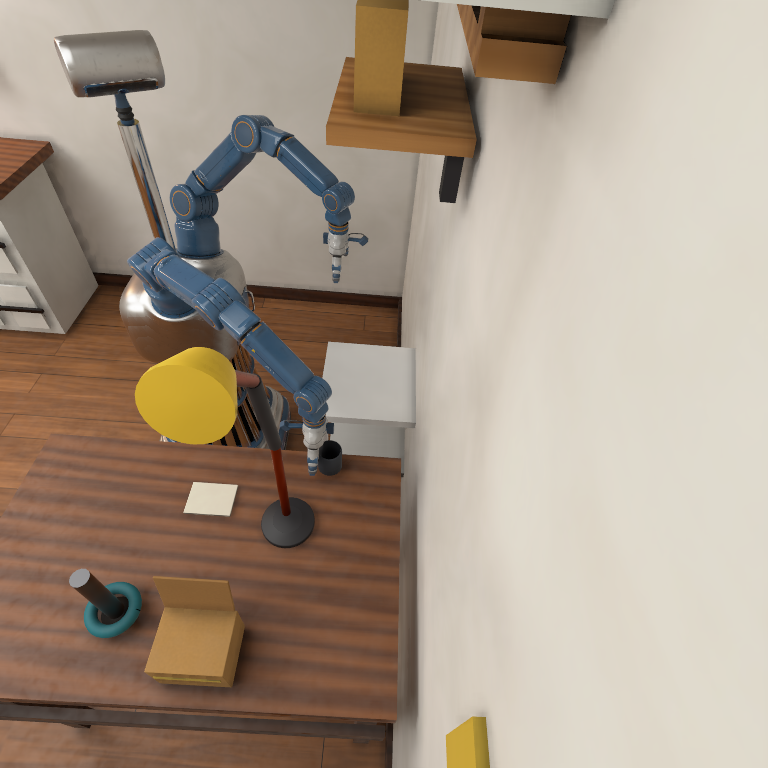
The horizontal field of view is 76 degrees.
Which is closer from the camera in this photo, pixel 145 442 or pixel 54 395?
pixel 145 442

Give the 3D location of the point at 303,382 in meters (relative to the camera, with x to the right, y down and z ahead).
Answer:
(-0.189, -0.004, 1.147)

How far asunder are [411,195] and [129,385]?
1749 mm

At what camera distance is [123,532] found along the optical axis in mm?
1216

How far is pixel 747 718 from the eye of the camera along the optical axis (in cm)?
18.9

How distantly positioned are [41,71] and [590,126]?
2703 millimetres

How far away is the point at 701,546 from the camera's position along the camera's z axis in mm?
222

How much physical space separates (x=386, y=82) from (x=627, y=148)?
62.6 cm

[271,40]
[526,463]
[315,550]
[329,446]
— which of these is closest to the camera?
[526,463]

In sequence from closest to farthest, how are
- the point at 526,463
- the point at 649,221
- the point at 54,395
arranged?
the point at 649,221 < the point at 526,463 < the point at 54,395

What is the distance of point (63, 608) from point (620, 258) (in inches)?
51.38

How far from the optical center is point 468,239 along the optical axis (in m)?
0.872

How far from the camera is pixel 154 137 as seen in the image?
2346 millimetres

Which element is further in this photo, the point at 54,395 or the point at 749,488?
the point at 54,395

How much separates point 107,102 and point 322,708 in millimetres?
2577

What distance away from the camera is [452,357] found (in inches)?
37.40

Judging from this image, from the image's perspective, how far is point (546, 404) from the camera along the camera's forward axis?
0.428 meters

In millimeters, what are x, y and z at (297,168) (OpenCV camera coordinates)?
(-240, -598, 1354)

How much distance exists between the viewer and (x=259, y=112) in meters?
2.243

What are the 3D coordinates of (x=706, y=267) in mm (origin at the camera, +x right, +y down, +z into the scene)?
(154, -55, 233)

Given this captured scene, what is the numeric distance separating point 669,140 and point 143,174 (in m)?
1.392

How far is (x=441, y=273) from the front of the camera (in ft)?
3.975

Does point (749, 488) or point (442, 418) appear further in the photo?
point (442, 418)
